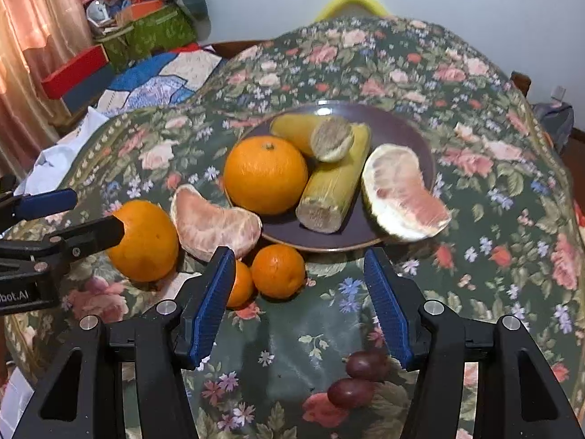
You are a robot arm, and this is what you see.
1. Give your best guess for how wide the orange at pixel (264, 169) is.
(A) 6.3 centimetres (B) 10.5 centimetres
(A)
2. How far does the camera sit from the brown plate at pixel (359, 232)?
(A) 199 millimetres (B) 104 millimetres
(A)
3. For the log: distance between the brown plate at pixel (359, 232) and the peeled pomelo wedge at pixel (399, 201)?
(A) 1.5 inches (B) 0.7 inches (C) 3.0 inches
(A)
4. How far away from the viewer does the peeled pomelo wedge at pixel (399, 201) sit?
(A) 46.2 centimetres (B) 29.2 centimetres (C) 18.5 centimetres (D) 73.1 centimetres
(C)
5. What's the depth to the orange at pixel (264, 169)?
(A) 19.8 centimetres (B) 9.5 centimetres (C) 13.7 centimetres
(A)
